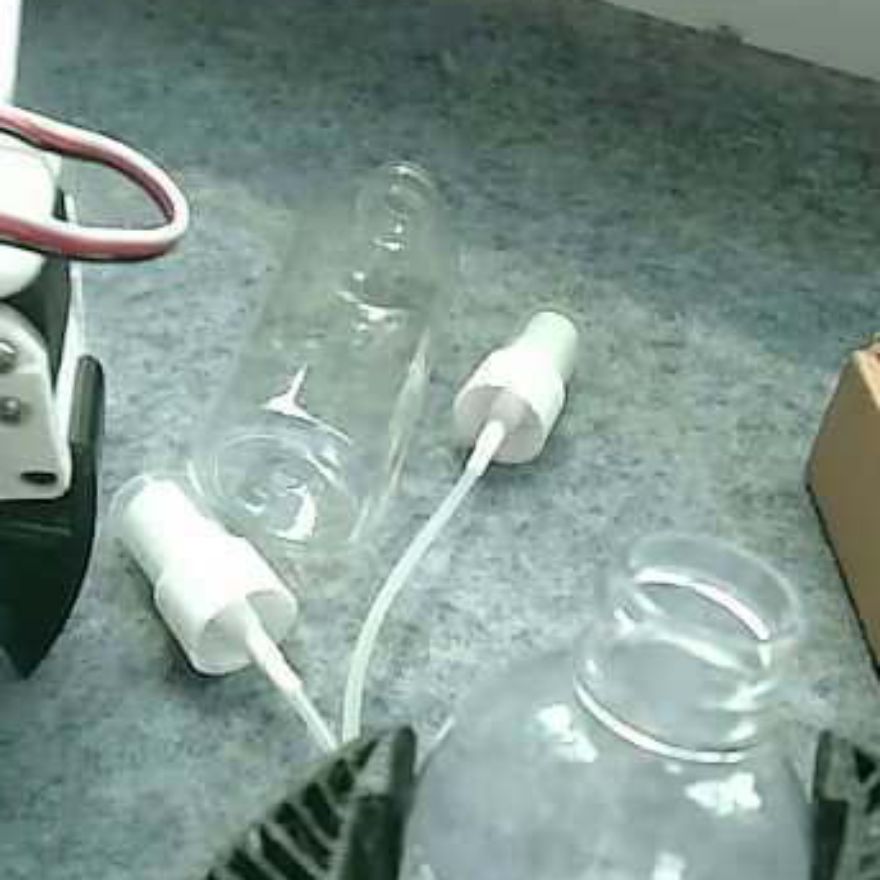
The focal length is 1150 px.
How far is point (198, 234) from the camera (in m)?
0.312
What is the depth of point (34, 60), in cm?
35.1
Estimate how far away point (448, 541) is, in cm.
26.0
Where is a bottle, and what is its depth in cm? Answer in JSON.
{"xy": [303, 436], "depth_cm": 27.3}
